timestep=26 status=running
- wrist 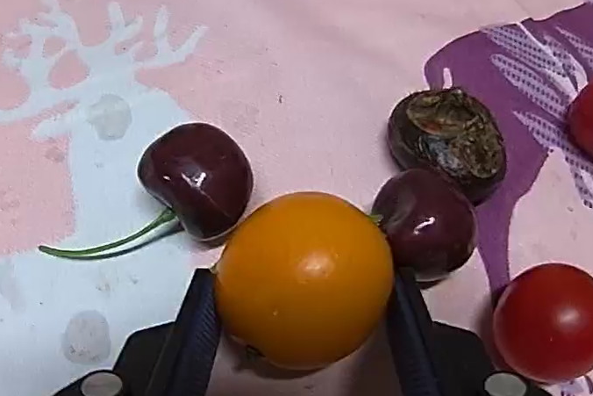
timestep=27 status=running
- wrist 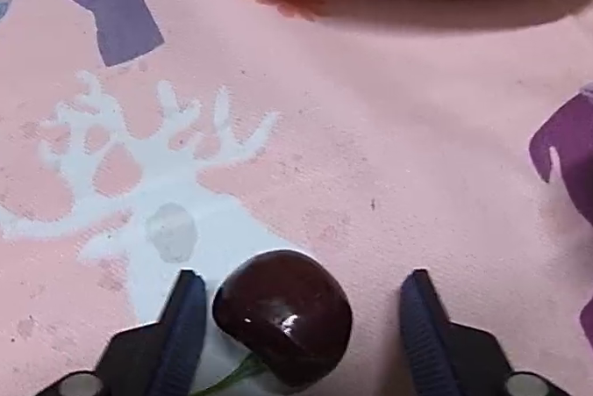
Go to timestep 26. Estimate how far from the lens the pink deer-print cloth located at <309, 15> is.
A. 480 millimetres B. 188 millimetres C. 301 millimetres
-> B
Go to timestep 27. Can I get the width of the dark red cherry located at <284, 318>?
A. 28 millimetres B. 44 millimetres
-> A
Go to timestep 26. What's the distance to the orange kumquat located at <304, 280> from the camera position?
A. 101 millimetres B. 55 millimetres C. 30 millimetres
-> A
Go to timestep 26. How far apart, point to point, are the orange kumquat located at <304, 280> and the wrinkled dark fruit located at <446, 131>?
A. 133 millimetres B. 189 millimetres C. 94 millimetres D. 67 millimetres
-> D
